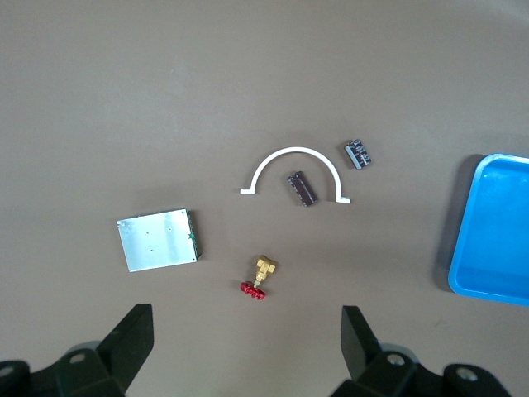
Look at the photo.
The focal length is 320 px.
**How much further along its pointing direction must the tool tip go to reach the level of the white curved clip?**
41.3 cm

**I need to point straight at the white curved clip. How much left/right, how much up/down?**
6.1 cm to the right, then 11.9 cm up

